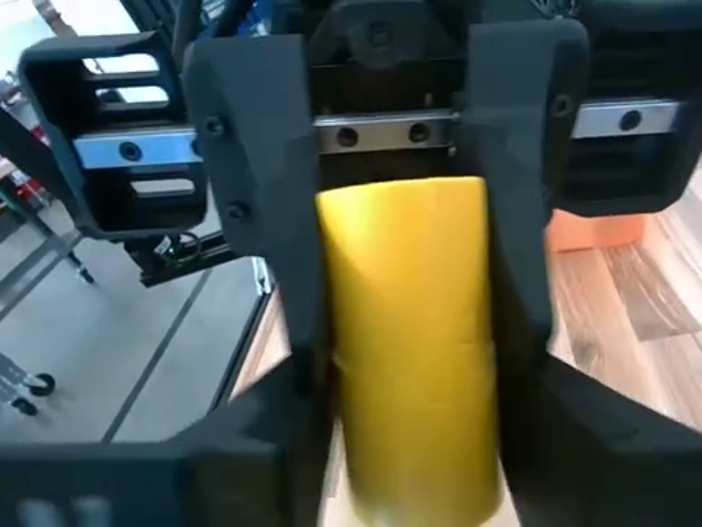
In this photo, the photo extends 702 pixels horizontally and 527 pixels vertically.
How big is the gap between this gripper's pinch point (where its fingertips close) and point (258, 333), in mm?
454

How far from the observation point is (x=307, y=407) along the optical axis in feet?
0.231

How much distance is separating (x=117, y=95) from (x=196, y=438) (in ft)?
0.387

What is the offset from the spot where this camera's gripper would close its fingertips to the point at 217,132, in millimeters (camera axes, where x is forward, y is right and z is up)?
(5, -45, 51)

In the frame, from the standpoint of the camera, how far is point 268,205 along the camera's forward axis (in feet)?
0.293

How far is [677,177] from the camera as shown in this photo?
0.140 meters

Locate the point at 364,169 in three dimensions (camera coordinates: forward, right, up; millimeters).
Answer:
(144, 4, 29)

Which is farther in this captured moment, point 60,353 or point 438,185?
point 60,353

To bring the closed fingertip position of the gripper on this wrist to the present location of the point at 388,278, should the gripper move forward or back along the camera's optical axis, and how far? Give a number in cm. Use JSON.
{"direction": "back", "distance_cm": 2.9}

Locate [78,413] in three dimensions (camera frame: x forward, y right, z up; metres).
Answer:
(2.309, -1.328, -0.730)

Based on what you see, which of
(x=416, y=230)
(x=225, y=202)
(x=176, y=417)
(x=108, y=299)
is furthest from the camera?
(x=108, y=299)

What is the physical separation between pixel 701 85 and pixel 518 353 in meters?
0.104

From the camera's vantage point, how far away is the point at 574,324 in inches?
14.18

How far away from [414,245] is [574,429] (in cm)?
3.6

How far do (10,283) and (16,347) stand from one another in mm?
508

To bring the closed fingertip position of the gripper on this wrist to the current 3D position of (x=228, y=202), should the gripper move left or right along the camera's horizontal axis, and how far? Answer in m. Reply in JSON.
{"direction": "left", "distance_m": 0.045}

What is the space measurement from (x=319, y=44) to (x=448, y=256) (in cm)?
8.2

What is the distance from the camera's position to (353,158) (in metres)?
0.143

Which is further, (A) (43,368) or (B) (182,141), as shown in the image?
(A) (43,368)

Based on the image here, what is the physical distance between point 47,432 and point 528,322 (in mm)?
2810

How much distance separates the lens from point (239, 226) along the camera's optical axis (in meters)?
0.131

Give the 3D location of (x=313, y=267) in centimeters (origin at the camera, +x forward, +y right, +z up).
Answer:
(8.1, -0.6, -0.1)

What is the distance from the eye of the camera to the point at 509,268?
0.257 feet

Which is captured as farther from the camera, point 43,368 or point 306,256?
point 43,368

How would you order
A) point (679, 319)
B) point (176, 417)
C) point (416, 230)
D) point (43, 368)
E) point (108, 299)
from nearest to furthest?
1. point (416, 230)
2. point (679, 319)
3. point (176, 417)
4. point (43, 368)
5. point (108, 299)

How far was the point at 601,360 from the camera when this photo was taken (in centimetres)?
32.6

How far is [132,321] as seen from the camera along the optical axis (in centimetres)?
286.5
